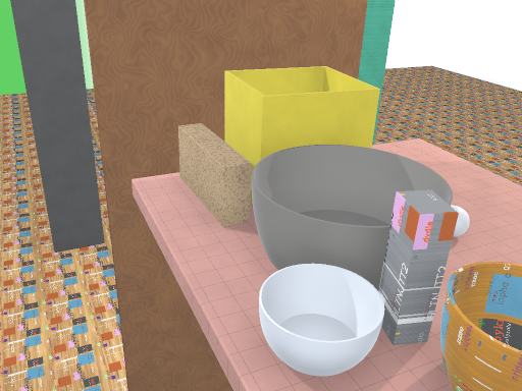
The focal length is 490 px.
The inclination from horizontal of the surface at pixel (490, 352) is 89 degrees.
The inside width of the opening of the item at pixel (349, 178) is 0.210 metres.
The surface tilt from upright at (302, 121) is 0 degrees.
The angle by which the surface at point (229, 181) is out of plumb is 0 degrees.
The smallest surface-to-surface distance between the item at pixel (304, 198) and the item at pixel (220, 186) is 0.014 metres.
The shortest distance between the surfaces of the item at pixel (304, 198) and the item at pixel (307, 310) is 0.011 metres.
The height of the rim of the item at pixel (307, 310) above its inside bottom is 0.047 metres.
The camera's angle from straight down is 64 degrees.
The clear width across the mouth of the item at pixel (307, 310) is 0.100 metres.
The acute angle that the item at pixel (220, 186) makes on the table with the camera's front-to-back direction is 28 degrees.
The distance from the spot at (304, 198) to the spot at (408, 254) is 0.261 metres.
